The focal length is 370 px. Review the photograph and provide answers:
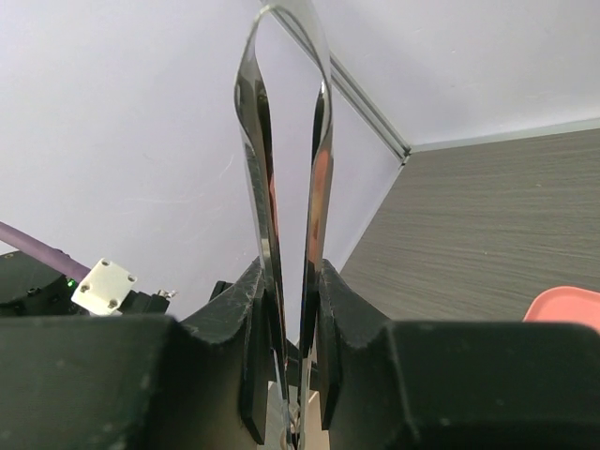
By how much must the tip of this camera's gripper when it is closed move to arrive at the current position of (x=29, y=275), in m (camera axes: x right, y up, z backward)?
(-0.141, -0.009, -0.043)

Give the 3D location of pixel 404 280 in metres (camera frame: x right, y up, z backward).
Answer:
(0.171, -0.093, -0.608)

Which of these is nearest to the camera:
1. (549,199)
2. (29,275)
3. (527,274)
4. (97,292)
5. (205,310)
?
(205,310)

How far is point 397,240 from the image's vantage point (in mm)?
683

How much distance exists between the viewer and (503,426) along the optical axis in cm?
2.9

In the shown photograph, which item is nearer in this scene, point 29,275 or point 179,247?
point 29,275

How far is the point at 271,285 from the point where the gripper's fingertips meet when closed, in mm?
42

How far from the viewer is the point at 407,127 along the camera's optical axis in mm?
823

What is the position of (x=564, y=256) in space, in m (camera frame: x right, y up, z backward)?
(0.320, -0.039, -0.442)

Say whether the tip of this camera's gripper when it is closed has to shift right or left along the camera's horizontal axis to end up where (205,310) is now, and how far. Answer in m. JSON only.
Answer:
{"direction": "left", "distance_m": 0.021}

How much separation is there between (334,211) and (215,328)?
74.1 centimetres

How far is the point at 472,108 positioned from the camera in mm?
671

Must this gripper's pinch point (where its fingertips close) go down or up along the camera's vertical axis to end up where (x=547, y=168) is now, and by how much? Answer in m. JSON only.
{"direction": "up", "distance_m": 0.101}

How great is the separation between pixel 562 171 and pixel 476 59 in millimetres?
219

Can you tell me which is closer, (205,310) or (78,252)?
(205,310)

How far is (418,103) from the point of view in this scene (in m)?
0.740

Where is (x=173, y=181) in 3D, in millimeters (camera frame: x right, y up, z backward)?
(-225, 76, -646)

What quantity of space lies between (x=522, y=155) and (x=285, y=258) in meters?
0.464

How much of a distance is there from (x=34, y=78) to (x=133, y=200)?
0.733ft

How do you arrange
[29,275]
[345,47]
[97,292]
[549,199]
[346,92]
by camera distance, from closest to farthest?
[97,292], [29,275], [549,199], [345,47], [346,92]

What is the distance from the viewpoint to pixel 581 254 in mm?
429

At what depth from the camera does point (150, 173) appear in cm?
62.7

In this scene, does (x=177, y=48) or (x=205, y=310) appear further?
(x=177, y=48)

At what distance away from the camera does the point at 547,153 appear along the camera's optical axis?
0.554m

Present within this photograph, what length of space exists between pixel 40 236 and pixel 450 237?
642mm

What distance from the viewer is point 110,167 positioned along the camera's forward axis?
0.597m

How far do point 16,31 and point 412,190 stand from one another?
70.3 cm
